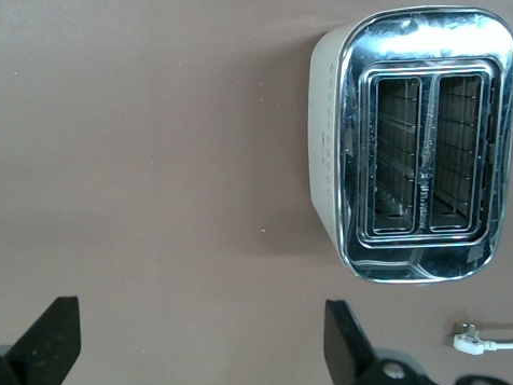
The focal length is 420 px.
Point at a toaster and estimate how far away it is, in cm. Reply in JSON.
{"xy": [420, 145], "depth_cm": 36.5}
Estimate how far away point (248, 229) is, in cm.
56.8
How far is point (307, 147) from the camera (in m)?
0.55
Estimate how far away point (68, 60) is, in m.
0.52
